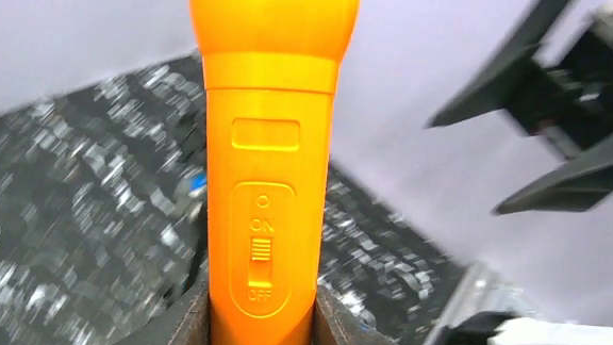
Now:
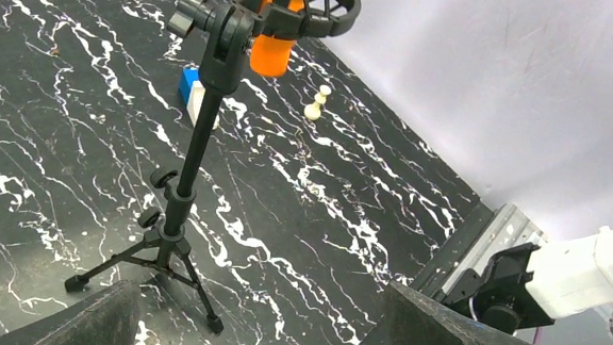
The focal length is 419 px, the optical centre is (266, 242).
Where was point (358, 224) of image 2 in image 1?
[344, 295]
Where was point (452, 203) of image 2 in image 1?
[429, 265]
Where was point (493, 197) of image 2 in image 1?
[462, 255]
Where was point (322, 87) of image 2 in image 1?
hidden
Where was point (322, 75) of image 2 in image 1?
hidden
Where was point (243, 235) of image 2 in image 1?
hidden
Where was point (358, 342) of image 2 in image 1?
out of view
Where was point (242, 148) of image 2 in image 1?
hidden
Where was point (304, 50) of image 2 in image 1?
hidden
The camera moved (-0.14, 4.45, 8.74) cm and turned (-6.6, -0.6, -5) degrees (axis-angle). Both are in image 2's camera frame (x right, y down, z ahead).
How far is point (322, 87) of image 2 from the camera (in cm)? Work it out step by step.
Match in image 1: hidden, so can't triangulate
Depth by eye ≈ 60.9 cm
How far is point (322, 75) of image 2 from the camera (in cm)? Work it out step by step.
Match in image 1: hidden, so can't triangulate
Depth by eye ≈ 70.1 cm
